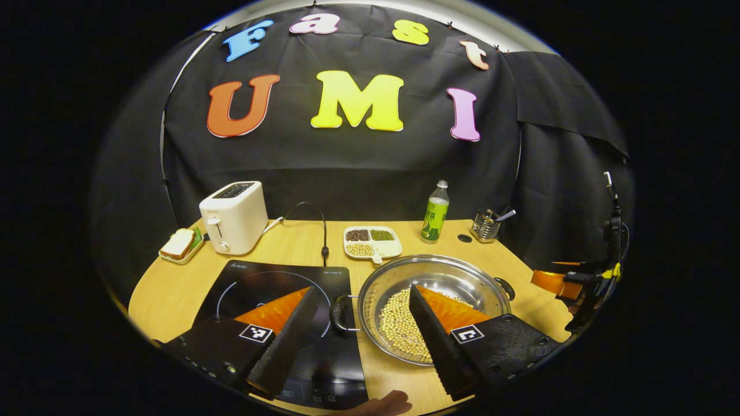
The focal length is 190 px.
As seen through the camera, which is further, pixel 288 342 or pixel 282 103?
pixel 282 103

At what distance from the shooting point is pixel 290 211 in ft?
2.164

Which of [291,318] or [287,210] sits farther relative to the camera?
[287,210]

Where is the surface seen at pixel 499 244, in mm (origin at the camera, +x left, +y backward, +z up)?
(-434, -493, -127)

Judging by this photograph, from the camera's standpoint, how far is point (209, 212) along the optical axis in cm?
30.7

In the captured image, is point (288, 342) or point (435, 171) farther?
point (435, 171)

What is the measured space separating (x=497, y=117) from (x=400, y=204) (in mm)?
684

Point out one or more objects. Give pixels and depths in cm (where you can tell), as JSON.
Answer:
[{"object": "steel pot", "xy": [456, 273], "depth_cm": 30.7}, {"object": "green bottle", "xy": [435, 219], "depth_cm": 46.4}, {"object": "wire caddy", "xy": [486, 225]}, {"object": "sandwich plate", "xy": [180, 245]}, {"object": "black induction cooktop", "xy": [263, 284], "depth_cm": 25.8}, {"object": "white toaster", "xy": [233, 215], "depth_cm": 33.8}]

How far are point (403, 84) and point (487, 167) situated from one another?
545 millimetres

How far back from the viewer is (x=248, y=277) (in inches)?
10.43

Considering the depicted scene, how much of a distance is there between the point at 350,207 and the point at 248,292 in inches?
20.86

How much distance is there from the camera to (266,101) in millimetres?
488

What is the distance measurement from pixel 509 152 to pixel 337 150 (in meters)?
0.817

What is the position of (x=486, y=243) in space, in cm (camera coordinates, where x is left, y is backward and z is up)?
(-38.1, -50.0, -12.1)

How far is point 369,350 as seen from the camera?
184mm

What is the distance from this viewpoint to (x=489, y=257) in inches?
16.70

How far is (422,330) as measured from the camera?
9.6cm

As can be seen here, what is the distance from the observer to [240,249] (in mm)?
370
